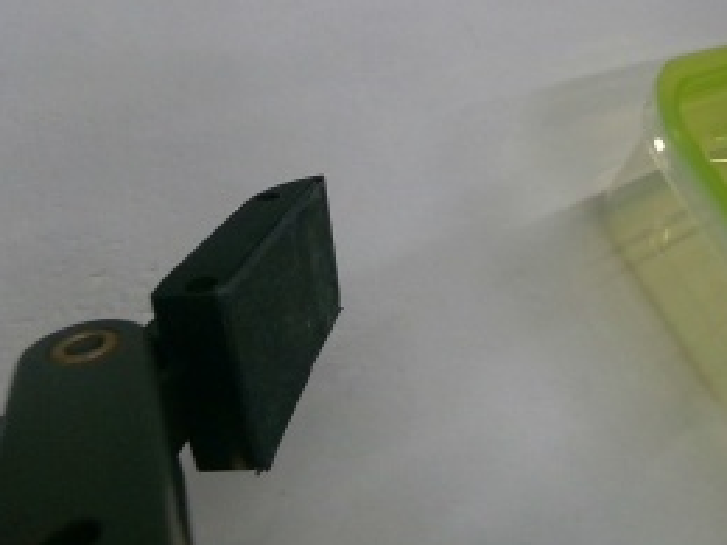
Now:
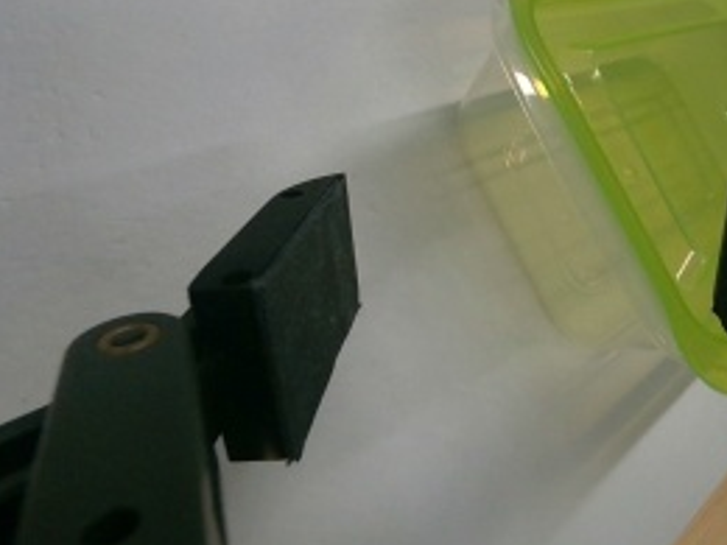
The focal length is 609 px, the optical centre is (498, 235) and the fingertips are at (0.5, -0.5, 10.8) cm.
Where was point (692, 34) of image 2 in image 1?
out of view
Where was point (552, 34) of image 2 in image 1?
[695, 122]
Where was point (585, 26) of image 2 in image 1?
[724, 111]
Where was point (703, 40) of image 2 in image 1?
out of view
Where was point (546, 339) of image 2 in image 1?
[713, 417]
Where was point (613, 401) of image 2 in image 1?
out of view
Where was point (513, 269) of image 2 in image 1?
[671, 348]
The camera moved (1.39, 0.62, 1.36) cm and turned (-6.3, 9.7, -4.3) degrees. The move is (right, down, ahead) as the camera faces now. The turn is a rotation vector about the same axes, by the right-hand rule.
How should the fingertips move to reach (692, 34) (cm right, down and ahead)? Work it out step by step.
Match in image 1: out of view, so can't triangulate
Depth ≈ 19.7 cm
Right of the camera = (x - centre x) · depth / focal length = (692 - 498) · 19.7 / 609 = 6.3 cm
Down from the camera = (y - centre y) · depth / focal length = (34 - 235) · 19.7 / 609 = -6.5 cm
From the fingertips = (right, down, depth) - fingertips = (6.3, -6.5, 19.7) - (0.5, -0.5, 10.8) = (5.8, -6.0, 8.9) cm
Between the fingers? no
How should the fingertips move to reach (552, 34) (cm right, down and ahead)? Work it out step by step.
Match in image 1: (695, 122)
Lens distortion: small
Without the rotation = (695, 122) rotated by (6.3, -9.7, 4.3) degrees = (600, 68)
Disparity in x = 600 - 552 = 48 px
Pixels from centre = 600 - 498 = 102 px
Depth = (focal length · move right - pixels from centre · move ahead) / disparity = (609 · 1.39 - 102 · 1.36) / 48 = (846.51 - 138.72) / 48 = 707.79 / 48 = 14.7 cm
Right of the camera = (x - centre x) · depth / focal length = (552 - 498) · 14.7 / 609 = 1.3 cm
Down from the camera = (y - centre y) · depth / focal length = (34 - 235) · 14.7 / 609 = -4.9 cm
From the fingertips = (right, down, depth) - fingertips = (1.3, -4.9, 14.7) - (0.5, -0.5, 10.8) = (0.8, -4.4, 3.9) cm
Between the fingers? no
